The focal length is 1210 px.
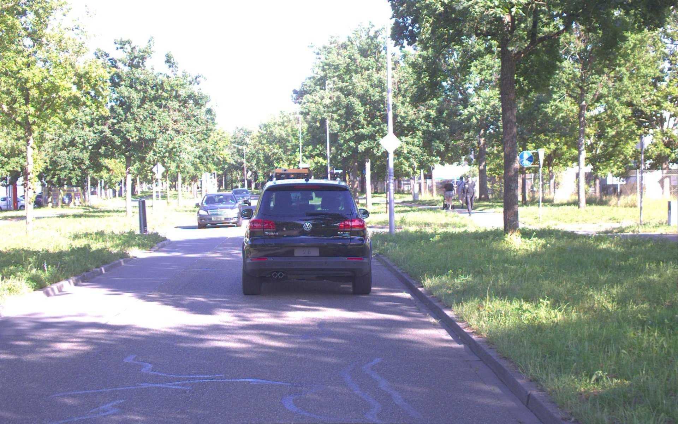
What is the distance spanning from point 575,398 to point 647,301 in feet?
18.5

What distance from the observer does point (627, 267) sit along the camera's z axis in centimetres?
1779

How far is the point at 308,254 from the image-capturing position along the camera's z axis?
637 inches

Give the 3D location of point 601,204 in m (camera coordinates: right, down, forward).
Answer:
(12.51, -0.15, 57.23)

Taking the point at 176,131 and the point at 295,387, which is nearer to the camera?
the point at 295,387

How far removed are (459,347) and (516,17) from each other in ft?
34.9

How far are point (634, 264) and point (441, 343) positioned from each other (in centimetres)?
733

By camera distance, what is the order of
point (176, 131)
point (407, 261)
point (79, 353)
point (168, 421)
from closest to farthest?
point (168, 421), point (79, 353), point (407, 261), point (176, 131)

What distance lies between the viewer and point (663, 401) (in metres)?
7.35

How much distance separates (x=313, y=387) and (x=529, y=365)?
1692mm

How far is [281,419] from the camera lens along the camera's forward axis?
809cm

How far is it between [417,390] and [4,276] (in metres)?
11.7

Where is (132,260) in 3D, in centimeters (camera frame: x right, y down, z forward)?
(-431, 111, 2561)

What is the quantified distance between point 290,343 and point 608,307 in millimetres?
3443

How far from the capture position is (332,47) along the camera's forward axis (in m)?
66.1

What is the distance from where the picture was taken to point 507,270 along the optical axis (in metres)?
18.3

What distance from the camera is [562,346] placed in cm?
1009

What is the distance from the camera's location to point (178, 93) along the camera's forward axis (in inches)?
2386

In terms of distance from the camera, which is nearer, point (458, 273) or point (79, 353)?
point (79, 353)

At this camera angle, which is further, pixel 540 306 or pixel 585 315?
pixel 540 306

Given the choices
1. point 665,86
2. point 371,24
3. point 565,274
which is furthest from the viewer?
point 371,24

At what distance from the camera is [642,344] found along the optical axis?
31.8 feet

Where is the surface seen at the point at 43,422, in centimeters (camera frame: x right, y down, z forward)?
(-193, 141, 798)
